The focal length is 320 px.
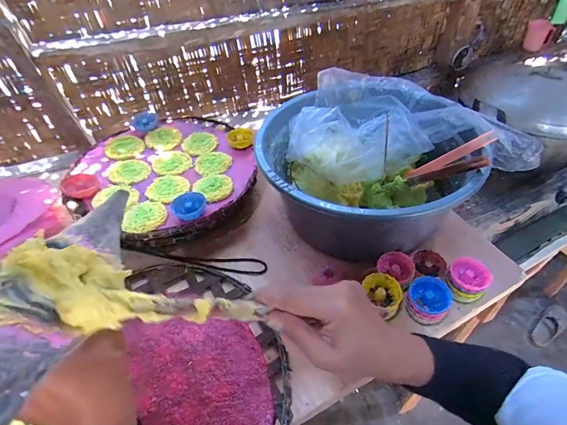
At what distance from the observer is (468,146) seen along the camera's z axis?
1.728ft

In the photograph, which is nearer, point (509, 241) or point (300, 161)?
point (300, 161)

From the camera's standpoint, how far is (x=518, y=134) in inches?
20.37

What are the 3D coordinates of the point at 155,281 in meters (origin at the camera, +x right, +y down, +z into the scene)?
(-0.219, 0.121, 0.574)

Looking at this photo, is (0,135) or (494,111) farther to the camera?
(0,135)

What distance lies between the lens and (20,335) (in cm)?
17.8

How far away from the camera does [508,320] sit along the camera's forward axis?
1.36 metres

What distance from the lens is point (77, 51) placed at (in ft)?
2.58

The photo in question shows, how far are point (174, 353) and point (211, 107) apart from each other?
0.79m

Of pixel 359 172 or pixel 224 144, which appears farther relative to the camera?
pixel 224 144

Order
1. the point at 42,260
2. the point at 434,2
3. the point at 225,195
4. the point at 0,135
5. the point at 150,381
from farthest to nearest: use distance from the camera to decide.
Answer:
the point at 434,2, the point at 0,135, the point at 225,195, the point at 150,381, the point at 42,260

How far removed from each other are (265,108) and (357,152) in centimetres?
54.3

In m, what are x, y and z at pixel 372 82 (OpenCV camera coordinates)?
(0.200, -0.290, 0.694)

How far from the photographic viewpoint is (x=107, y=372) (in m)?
0.23

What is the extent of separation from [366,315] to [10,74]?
1.02 meters

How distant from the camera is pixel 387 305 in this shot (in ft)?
1.59

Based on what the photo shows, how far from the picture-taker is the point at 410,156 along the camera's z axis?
674mm

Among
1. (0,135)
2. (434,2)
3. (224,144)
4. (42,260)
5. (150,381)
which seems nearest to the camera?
(42,260)

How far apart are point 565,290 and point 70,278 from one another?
1819 mm

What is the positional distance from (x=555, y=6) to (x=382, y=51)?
2.971 ft

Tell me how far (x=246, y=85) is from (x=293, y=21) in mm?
238

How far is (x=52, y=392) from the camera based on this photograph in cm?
21.4

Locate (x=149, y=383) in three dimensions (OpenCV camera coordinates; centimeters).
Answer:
(-18.5, 24.1, 46.5)
